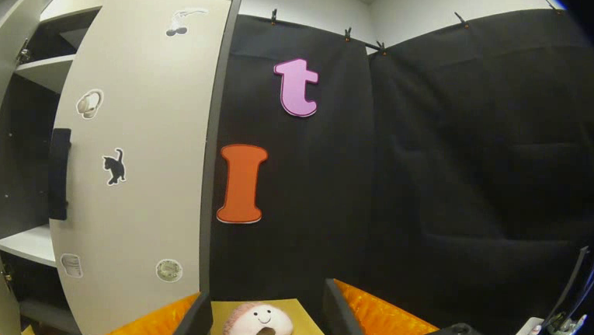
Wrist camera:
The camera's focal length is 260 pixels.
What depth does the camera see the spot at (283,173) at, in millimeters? The depth is 963 millimeters.
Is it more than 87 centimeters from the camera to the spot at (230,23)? nope
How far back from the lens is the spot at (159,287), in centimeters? The depth is 32.2 centimeters.
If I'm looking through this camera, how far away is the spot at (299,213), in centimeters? Depth: 96.5 centimeters.
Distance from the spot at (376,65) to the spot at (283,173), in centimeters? They're about 86.8 centimeters apart.
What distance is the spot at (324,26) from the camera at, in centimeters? It's about 127.4 centimeters away.
